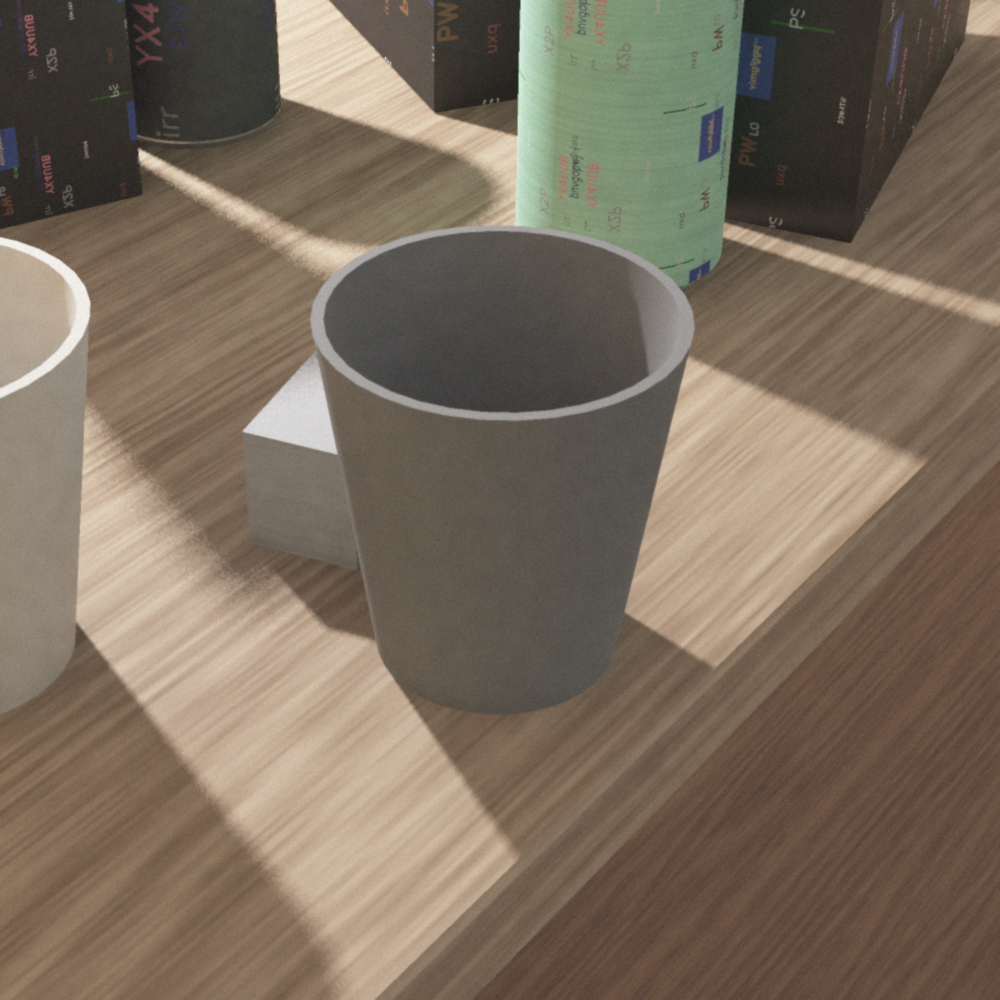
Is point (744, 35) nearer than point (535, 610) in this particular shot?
No

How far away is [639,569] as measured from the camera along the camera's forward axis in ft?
1.840

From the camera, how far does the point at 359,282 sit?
1.644ft

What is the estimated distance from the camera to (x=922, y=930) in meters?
1.577

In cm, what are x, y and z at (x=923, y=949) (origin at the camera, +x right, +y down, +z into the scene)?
(32.1, 34.1, 156.1)

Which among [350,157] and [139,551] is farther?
[350,157]

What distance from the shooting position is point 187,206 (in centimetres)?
73.0

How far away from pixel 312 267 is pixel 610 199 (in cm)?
10.9

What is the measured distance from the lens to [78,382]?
475mm

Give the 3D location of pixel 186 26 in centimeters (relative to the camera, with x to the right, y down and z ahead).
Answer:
(-11.2, -16.9, 73.5)

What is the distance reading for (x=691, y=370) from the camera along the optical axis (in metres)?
0.645

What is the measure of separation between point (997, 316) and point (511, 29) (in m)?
0.229

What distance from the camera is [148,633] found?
53.5cm

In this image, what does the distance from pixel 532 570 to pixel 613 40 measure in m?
0.213

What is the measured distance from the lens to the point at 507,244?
51.7 centimetres

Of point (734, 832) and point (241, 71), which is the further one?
point (734, 832)

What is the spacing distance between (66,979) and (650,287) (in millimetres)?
210
